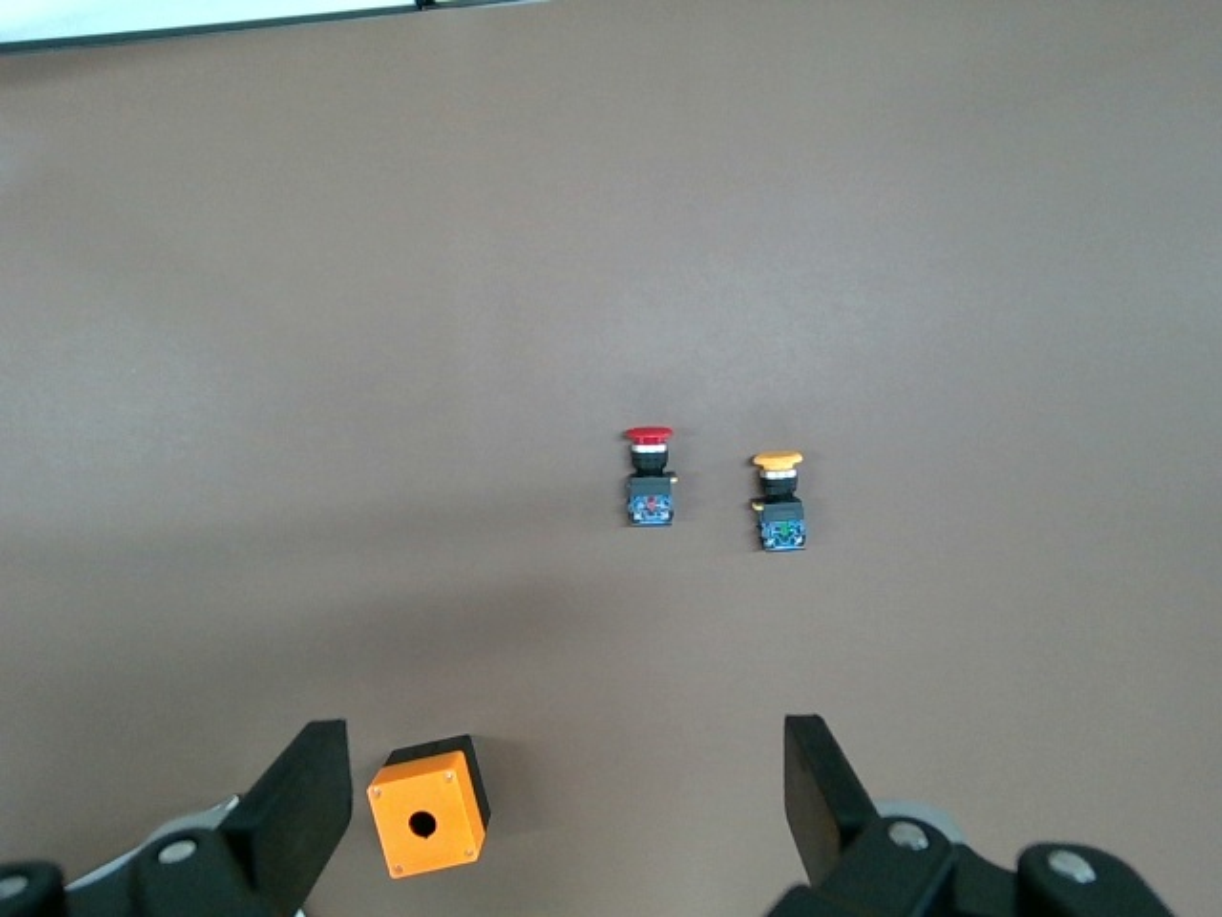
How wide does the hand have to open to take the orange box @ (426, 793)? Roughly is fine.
86mm

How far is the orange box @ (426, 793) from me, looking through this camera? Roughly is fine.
572mm

